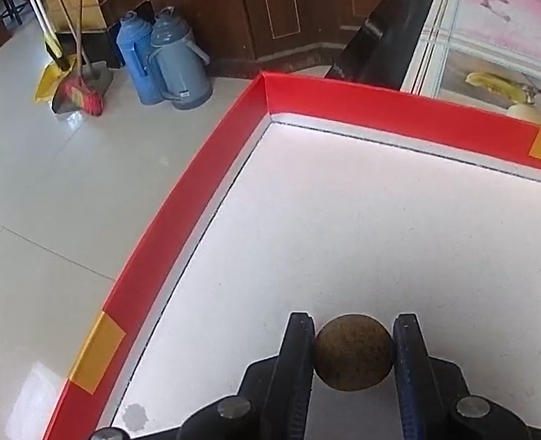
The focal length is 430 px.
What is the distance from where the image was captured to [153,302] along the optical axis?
5.86 inches

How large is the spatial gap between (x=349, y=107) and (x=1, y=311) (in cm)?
142.8

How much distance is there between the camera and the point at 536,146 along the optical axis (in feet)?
0.49

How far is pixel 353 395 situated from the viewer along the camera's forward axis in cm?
12.5

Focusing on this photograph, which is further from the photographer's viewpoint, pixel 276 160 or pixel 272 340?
pixel 276 160

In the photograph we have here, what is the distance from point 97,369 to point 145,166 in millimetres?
1367

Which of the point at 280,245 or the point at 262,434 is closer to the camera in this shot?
the point at 262,434

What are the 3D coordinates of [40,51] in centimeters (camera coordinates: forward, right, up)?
(234.2, -154.1, 105.3)

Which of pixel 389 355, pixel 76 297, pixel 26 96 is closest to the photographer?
pixel 389 355

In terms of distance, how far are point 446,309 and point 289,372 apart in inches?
2.85

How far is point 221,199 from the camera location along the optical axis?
179mm

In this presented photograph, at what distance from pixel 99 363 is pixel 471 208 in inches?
5.87

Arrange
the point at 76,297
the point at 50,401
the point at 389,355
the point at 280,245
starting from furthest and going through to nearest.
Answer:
the point at 76,297
the point at 50,401
the point at 280,245
the point at 389,355

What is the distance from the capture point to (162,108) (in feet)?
5.25

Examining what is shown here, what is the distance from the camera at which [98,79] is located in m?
1.75

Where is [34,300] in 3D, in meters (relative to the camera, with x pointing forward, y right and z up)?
(1.192, -0.757, -0.248)

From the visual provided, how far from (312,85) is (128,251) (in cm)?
114.4

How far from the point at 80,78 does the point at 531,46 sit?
72.82 inches

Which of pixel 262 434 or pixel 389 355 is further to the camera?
pixel 389 355

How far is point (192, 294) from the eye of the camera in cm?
15.7

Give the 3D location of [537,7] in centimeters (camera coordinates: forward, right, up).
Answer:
(26.5, 20.8, 17.5)

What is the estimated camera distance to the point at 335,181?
0.582ft

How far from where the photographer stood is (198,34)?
4.881ft
